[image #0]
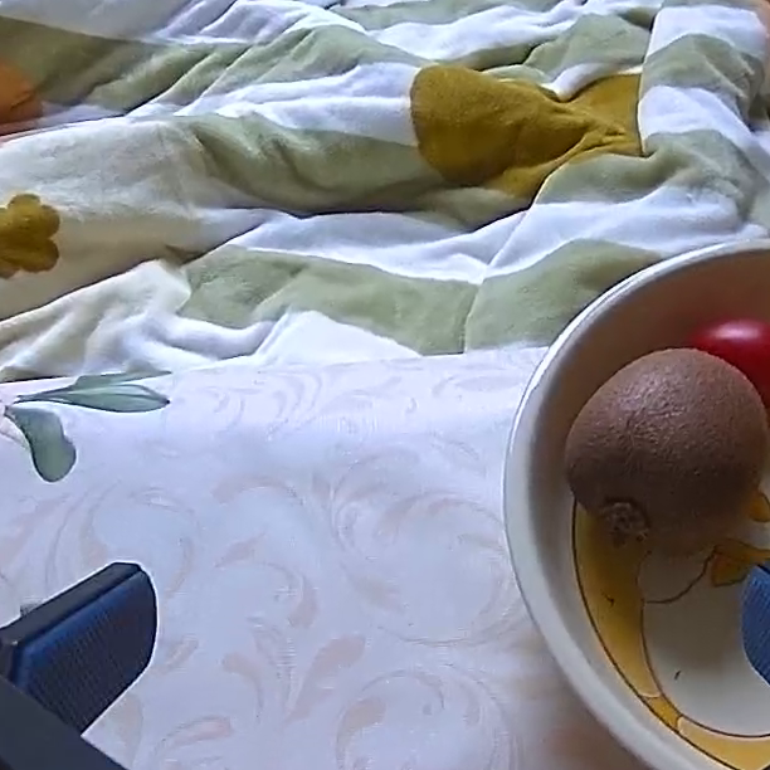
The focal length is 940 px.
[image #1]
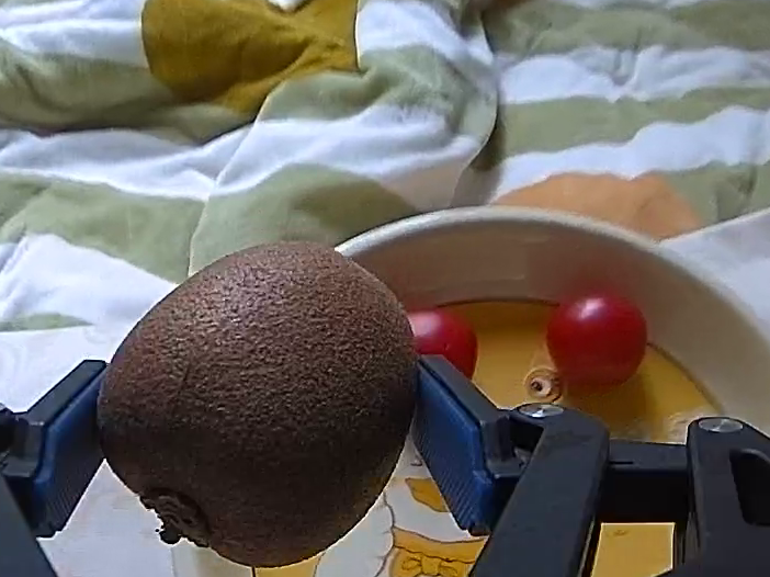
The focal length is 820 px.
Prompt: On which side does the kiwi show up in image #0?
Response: right

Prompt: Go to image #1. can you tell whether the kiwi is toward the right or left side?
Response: left

